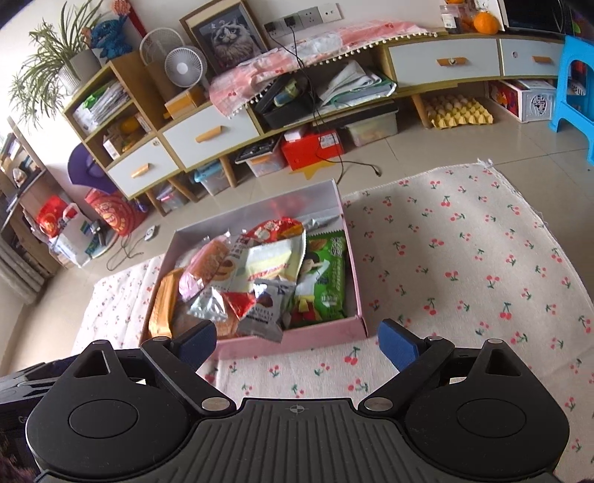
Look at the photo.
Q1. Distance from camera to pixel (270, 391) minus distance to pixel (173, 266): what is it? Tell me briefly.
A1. Something like -0.123 meters.

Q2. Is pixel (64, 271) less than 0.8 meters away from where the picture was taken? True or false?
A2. false

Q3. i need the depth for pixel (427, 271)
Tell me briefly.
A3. Depth: 0.256 meters.

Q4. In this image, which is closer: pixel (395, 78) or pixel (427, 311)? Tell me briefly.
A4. Closer: pixel (427, 311)

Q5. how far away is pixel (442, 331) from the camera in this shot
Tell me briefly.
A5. 0.212 meters.

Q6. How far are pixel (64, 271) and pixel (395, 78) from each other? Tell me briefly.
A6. Estimated: 2.500 meters.

